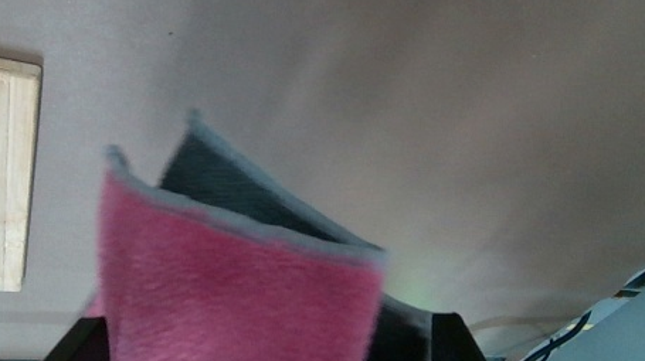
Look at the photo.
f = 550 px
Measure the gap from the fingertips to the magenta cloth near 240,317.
Close to 1.1 cm.
